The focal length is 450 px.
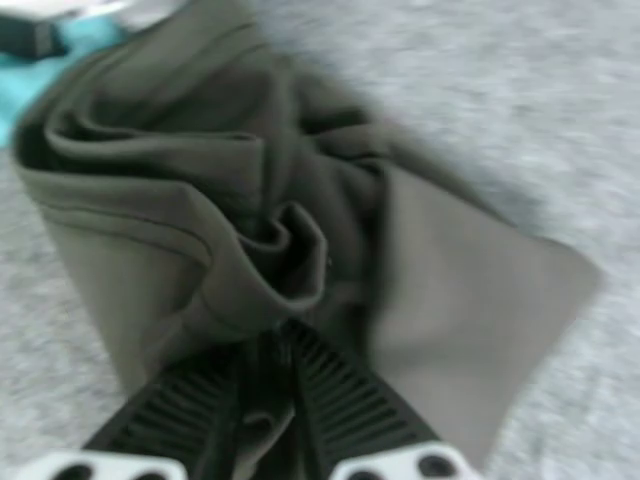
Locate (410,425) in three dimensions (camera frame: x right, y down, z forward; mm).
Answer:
(18, 35, 84)

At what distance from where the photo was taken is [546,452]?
165 mm

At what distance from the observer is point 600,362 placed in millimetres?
168

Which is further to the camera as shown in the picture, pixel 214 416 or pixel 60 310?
pixel 60 310

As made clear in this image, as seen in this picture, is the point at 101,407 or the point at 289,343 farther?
the point at 101,407

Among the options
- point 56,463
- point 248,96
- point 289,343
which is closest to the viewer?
point 56,463

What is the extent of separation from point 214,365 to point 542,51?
16.5cm

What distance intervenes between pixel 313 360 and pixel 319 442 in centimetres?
2.5

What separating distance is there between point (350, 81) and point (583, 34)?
93 millimetres

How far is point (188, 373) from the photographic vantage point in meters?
0.099

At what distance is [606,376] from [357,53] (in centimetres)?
15.2

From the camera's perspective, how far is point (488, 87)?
17.3 centimetres

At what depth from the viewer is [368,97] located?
0.562 feet

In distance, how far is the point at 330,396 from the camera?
93 millimetres

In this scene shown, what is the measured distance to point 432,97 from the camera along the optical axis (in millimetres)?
172

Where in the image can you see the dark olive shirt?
(190, 215)

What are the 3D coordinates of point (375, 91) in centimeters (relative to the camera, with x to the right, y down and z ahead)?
(2.3, -5.4, 17.2)

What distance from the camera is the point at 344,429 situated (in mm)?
84
